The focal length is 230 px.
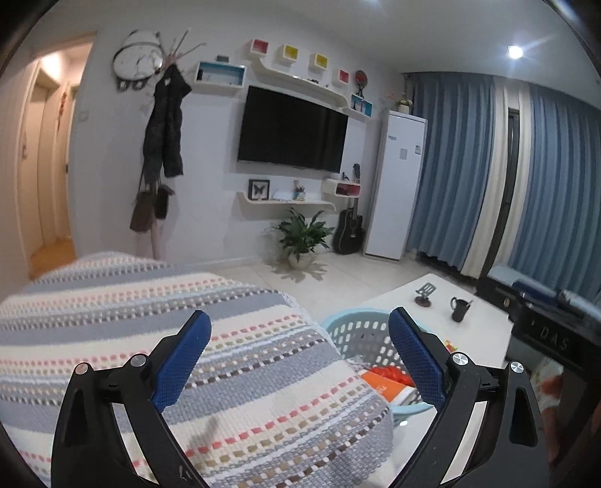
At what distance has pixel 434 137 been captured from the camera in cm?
226.9

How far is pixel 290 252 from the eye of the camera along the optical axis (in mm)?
2016

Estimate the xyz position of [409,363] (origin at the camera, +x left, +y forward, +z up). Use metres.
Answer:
(-0.047, 0.083, -0.050)

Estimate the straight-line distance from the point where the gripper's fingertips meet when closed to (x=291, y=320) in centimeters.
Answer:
19.2

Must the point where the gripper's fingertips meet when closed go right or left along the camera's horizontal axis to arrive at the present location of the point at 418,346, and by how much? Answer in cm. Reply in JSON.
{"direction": "right", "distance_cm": 4.7}

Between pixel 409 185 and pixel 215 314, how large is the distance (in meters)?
2.54

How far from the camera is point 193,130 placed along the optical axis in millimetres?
1405

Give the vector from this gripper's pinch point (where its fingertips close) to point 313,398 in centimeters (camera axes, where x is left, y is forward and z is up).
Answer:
(-1.4, 6.6, -11.5)

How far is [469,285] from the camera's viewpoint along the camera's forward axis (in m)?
2.13

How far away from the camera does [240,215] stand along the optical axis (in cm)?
189.0

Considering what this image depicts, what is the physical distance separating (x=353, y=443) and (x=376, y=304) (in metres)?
0.89

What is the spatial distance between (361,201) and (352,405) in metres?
2.69

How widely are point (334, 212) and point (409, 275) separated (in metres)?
1.07

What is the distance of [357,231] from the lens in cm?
267.1

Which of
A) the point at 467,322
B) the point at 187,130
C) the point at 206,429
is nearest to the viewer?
the point at 206,429

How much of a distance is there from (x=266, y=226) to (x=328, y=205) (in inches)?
27.76

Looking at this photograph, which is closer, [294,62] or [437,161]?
[294,62]

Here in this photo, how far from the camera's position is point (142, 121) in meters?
1.14

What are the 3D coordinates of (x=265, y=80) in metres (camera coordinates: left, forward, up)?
(0.292, 1.532, 1.399)

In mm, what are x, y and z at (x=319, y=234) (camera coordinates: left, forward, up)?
(-163, 1985, 126)

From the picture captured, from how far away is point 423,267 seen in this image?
2586 mm

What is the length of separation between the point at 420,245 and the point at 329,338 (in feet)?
9.10

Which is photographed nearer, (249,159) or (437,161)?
(249,159)

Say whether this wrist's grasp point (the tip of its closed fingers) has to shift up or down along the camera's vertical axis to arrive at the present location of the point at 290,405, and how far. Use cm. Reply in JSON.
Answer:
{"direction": "down", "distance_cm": 11.6}

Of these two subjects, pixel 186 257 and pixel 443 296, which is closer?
pixel 443 296

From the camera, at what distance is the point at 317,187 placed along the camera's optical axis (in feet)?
7.42

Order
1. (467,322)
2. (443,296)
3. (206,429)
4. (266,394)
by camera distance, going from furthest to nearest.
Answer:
1. (443,296)
2. (467,322)
3. (266,394)
4. (206,429)
